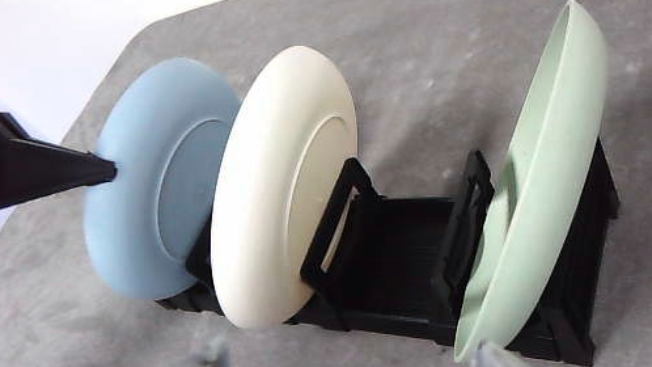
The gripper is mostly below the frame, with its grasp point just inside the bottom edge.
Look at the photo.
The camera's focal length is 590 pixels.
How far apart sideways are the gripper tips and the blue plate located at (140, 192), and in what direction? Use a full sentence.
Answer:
The TCP must translate sideways to align with the blue plate located at (140, 192), by 15.1 cm to the left.
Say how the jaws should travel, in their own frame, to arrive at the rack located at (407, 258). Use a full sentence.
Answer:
It's 4.3 cm to the right, 10.5 cm down and 30.8 cm forward in the gripper's frame.
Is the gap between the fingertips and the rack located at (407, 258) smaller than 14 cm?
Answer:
no
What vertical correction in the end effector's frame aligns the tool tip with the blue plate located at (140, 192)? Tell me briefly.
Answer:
The gripper should go 4.6 cm down.
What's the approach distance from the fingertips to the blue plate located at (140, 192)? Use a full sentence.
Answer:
The blue plate located at (140, 192) lies ahead of the gripper tips, along the gripper axis, by 29.1 cm.
